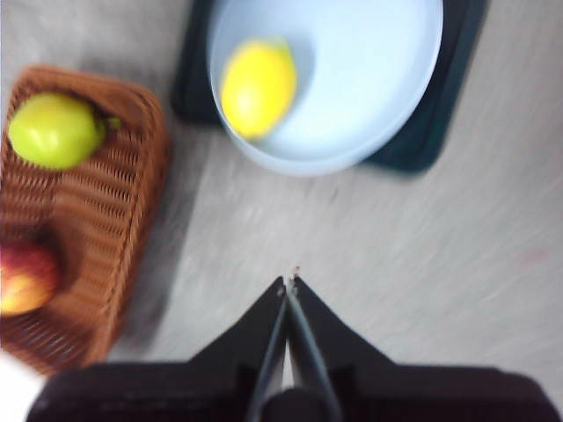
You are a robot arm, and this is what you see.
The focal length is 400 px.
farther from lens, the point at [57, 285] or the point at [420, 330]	point at [57, 285]
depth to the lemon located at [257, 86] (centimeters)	31
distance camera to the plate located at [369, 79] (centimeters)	33
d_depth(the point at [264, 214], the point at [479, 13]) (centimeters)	8
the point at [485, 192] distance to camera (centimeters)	31
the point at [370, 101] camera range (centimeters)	33
